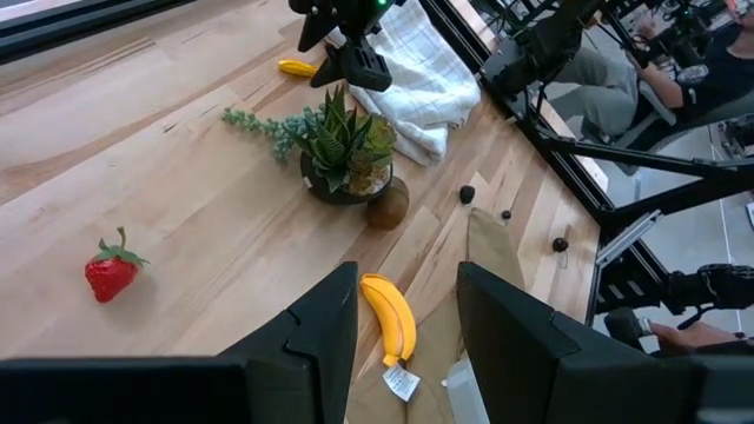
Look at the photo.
From the camera's view, can you rule out the banana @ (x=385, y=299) being to the right of the small red toy strawberry @ (x=111, y=270)?
(A) yes (B) no
Answer: (B) no
Dragging a cursor across the photo from the right edge to the left edge, which would it pass first, the banana or the small red toy strawberry @ (x=111, y=270)?
(A) the small red toy strawberry (B) the banana
Answer: (B) the banana
Suppose the banana and the small red toy strawberry @ (x=111, y=270) were shifted, keeping their distances from the camera, so it looked straight through both. Which would be in front, the small red toy strawberry @ (x=111, y=270) or the banana?
(A) the banana (B) the small red toy strawberry
Answer: (B) the small red toy strawberry
